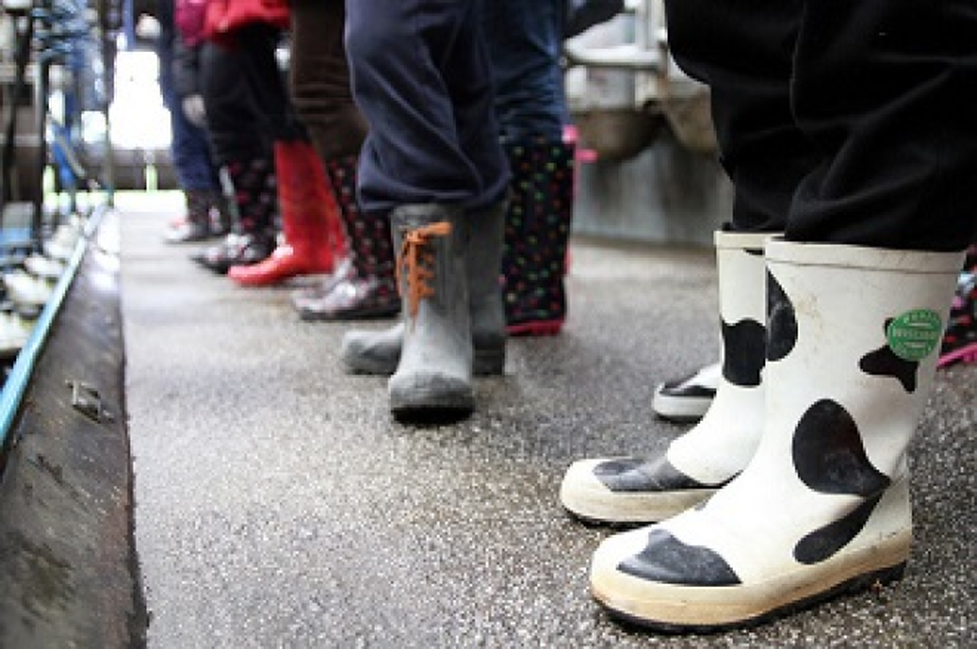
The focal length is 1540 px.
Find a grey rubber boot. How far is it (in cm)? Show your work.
Location: (432, 314)
Edges: (431, 205), (434, 417)
Apparent size = √((434 − 431)² + (417 − 205)²) = 212 px
Physical size ≈ 25.4 cm
Distance from the camera = focal length × physical size / apparent size = 1540 × 25.4 / 212 = 184.5 cm
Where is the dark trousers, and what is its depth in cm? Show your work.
Location: (247, 97)
Edges: (242, 30), (252, 159)
Apparent size = √((252 − 242)² + (159 − 30)²) = 129 px
Physical size ≈ 24.7 cm
Distance from the camera = focal length × physical size / apparent size = 1540 × 24.7 / 129 = 294.9 cm
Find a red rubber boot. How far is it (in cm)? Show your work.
Location: (299, 221)
Edges: (289, 277), (311, 145)
Apparent size = √((311 − 289)² + (277 − 145)²) = 134 px
Physical size ≈ 25.7 cm
Distance from the camera = focal length × physical size / apparent size = 1540 × 25.7 / 134 = 295.4 cm
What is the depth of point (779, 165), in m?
1.53
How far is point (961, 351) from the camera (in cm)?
203.4
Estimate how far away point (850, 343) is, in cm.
138.9
